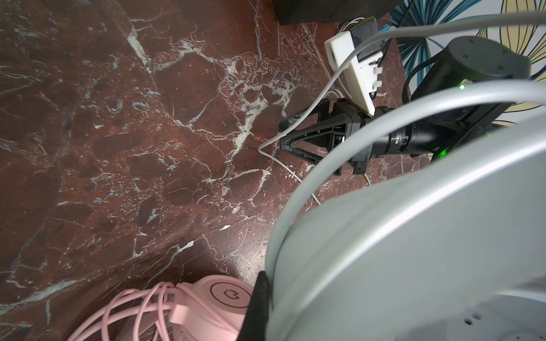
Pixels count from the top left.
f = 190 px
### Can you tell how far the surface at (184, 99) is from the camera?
roughly 10.3 in

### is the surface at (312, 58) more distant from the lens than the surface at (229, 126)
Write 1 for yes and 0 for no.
1

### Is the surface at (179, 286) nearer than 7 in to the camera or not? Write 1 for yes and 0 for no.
0

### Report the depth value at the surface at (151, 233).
roughly 9.2 in

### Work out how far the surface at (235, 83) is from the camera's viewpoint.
roughly 11.8 in

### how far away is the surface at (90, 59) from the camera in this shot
roughly 8.5 in

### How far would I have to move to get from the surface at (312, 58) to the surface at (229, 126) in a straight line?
roughly 9.0 in

